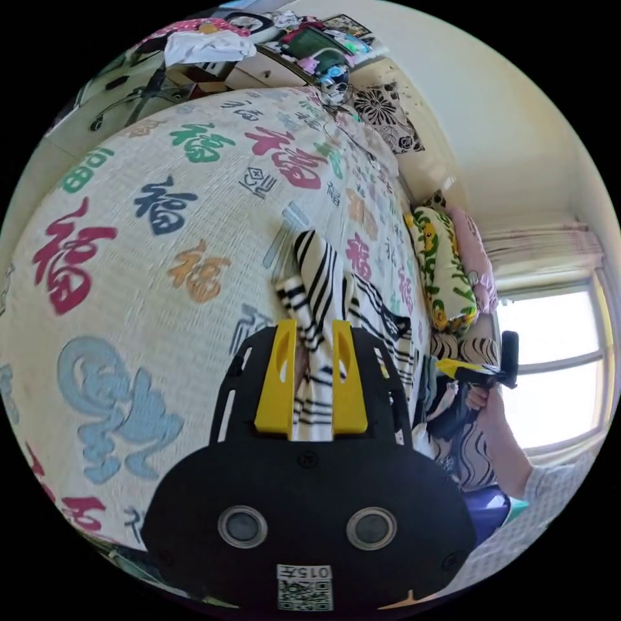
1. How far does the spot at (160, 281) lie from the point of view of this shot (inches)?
Approximately 5.2 in.
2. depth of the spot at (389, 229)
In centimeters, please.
About 62.8 cm.
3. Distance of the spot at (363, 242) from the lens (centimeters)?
The spot at (363, 242) sits about 43.6 cm away.
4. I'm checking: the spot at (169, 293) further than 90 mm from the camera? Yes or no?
yes
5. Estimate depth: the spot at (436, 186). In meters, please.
Somewhere near 1.099 m.
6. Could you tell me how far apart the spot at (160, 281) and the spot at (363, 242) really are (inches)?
I get 17.3 in.
